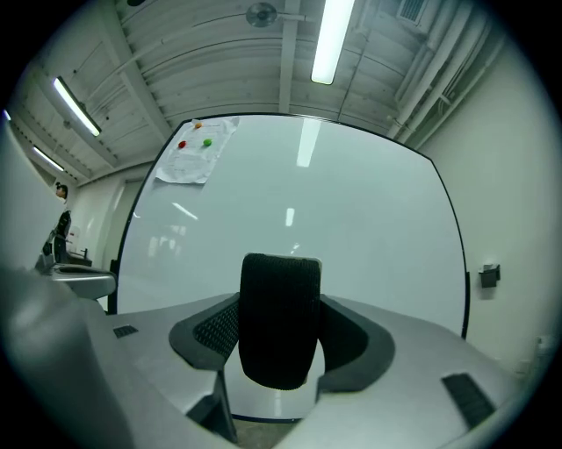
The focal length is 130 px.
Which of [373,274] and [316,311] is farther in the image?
[373,274]

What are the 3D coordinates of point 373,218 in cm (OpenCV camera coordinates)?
(21.9, -2.2, 27.8)

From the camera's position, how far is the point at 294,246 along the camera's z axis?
0.251 meters

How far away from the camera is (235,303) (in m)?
0.080

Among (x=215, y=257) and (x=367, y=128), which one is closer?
(x=215, y=257)

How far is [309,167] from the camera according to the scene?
1.031ft

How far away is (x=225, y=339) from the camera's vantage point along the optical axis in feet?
0.204

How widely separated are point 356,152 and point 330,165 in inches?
5.16

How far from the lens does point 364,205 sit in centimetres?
28.8

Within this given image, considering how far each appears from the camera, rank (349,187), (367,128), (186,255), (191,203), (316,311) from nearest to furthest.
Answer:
(316,311)
(186,255)
(191,203)
(349,187)
(367,128)

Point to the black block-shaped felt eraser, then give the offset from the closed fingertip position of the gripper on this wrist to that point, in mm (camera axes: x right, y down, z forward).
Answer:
(279, 297), offset (6, -9, -29)

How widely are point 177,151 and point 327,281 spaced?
1.817ft

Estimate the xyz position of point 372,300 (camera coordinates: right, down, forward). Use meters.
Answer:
(0.187, 0.149, 0.221)

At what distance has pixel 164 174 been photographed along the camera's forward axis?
29.5 centimetres

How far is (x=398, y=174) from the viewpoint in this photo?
0.336m

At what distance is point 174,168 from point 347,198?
477 millimetres

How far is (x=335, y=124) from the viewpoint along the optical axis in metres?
0.396

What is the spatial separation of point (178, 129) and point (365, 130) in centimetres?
74.5
